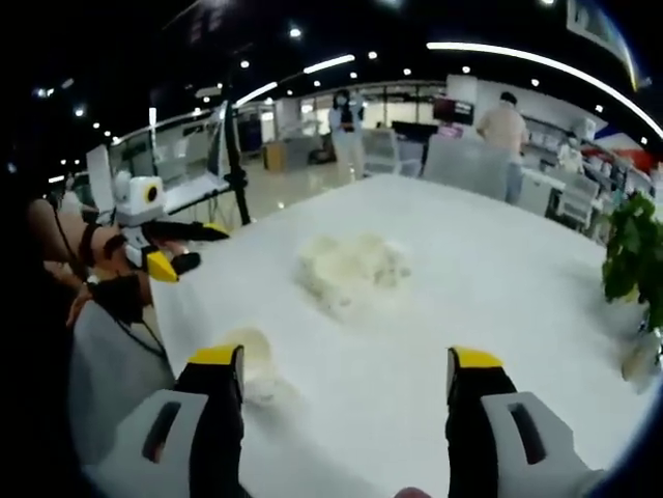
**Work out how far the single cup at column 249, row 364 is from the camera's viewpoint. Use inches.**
6.9

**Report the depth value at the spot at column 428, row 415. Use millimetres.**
191

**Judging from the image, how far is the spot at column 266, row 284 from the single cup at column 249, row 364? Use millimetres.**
247

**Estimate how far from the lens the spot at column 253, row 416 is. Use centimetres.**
19.5

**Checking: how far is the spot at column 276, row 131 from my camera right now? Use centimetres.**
535.0

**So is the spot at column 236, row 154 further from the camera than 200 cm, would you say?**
no

